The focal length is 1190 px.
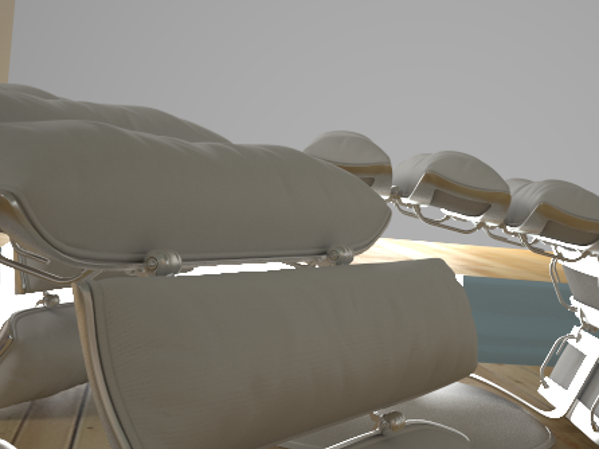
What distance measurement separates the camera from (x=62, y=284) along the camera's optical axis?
0.85 meters

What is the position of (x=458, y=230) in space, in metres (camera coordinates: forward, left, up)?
(1.68, -0.23, -0.01)

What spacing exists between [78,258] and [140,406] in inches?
5.4

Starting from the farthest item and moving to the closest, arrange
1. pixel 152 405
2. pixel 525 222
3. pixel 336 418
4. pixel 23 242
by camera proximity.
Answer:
pixel 525 222, pixel 336 418, pixel 23 242, pixel 152 405

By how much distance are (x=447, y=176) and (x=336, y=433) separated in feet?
1.26

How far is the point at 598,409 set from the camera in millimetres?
1750

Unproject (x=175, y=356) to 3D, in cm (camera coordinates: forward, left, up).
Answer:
(72, 7, -8)

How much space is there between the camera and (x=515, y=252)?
7.34m

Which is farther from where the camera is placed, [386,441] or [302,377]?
[386,441]

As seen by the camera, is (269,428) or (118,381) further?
(269,428)

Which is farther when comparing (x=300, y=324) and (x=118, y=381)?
(x=300, y=324)

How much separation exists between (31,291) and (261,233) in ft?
2.36

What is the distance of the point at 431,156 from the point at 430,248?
5.32 metres

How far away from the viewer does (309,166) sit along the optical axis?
1.10 metres

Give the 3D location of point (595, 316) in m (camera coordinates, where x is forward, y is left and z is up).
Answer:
(1.90, -0.48, -0.15)

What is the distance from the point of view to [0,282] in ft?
10.9

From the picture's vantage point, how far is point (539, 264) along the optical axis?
20.7ft

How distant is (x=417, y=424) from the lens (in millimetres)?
1147

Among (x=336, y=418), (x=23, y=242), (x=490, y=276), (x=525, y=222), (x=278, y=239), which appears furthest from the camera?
(x=490, y=276)

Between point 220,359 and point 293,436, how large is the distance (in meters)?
0.21

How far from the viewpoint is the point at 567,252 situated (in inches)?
76.1

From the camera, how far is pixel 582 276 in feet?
6.29
